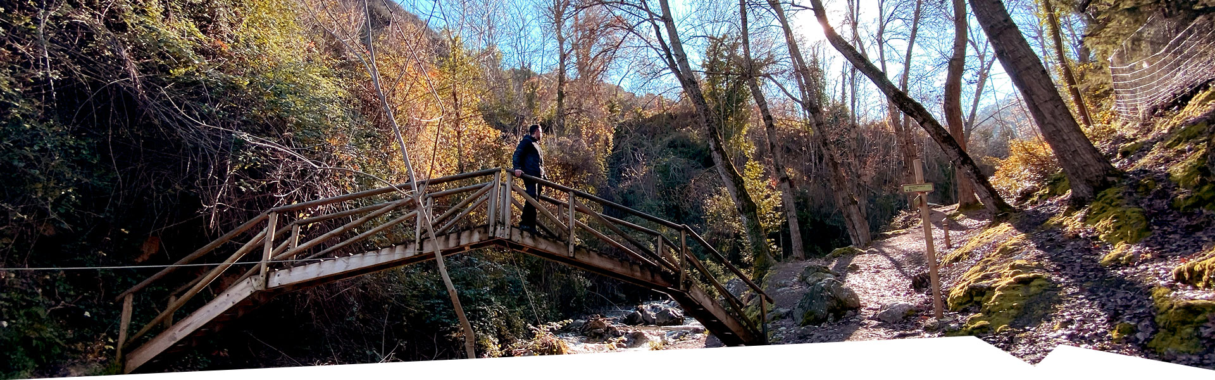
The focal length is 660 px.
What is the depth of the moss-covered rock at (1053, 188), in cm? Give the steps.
Edge pixels: (1030, 202), (1069, 183)
Real span ~ 36.5 cm
Apparent span = sqrt((1069 - 1030)**2 + (202 - 183)**2) = 43 px
Depth = focal length * real span / apparent span = 660 * 36.5 / 43 = 560.2 cm
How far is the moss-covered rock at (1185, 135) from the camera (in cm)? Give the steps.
Edge pixels: (1166, 143), (1210, 126)
Real span ~ 31.4 cm
Apparent span = sqrt((1210 - 1166)**2 + (143 - 126)**2) = 47 px
Depth = focal length * real span / apparent span = 660 * 31.4 / 47 = 440.9 cm
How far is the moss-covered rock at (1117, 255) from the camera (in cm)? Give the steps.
Edge pixels: (1101, 259), (1138, 255)
Real span ~ 20.6 cm
Apparent span = sqrt((1138 - 1101)**2 + (259 - 255)**2) = 37 px
Depth = focal length * real span / apparent span = 660 * 20.6 / 37 = 367.5 cm
